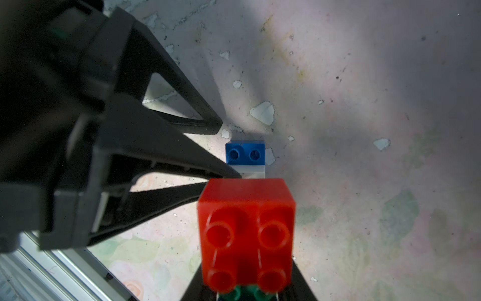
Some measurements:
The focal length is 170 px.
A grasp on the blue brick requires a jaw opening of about 1.8 cm.
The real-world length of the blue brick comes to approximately 3.1 cm.
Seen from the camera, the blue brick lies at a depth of 13.5 cm.
